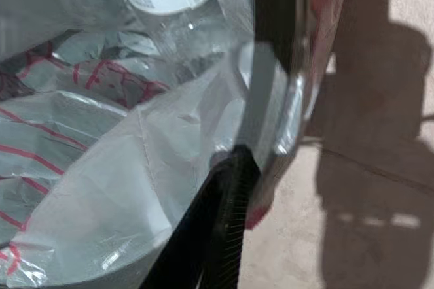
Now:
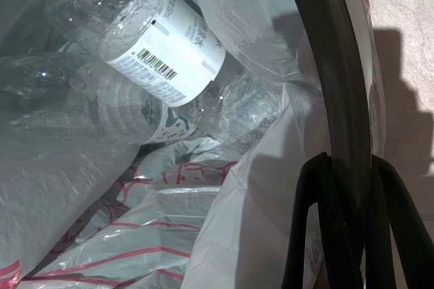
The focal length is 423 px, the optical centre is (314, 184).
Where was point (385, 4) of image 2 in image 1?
out of view
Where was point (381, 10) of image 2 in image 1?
out of view
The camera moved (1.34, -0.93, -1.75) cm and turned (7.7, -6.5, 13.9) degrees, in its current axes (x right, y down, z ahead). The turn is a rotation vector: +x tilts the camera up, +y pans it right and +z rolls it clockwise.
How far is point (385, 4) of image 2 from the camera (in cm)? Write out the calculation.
Same point in image 1: out of view, so can't triangulate
Depth ≈ 37.8 cm
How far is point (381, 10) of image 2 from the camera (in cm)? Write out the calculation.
Same point in image 1: out of view, so can't triangulate
Depth ≈ 38.0 cm
